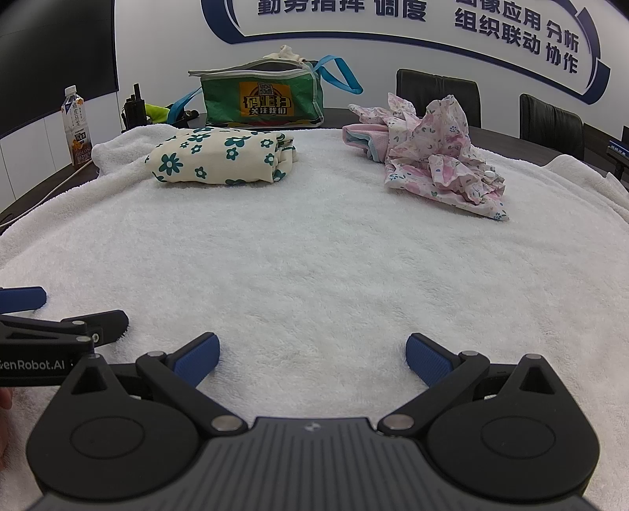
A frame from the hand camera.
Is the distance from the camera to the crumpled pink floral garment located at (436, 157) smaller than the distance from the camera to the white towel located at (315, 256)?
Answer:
No.
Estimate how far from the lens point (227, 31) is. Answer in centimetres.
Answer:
It's roughly 181.1 cm from the lens.
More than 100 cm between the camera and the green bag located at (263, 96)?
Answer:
No.
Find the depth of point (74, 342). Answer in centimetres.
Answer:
8.0 cm, roughly.
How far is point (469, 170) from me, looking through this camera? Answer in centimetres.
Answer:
About 24.6 cm from the camera.
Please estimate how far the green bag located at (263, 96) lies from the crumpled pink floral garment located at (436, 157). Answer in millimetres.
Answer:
431 mm
